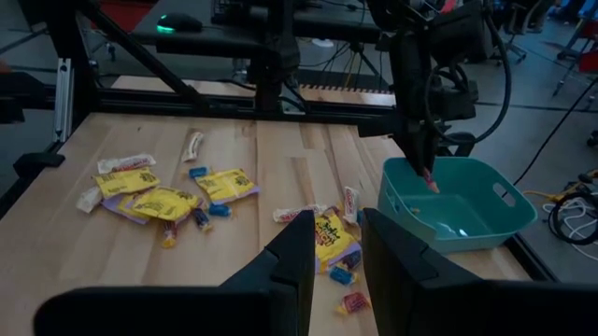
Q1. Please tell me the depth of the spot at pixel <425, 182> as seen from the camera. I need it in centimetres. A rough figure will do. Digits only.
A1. 48

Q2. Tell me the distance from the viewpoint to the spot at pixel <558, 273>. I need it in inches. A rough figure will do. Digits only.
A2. 60

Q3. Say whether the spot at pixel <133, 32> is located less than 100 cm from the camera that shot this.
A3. Yes.

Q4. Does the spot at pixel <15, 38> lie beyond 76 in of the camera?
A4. Yes.

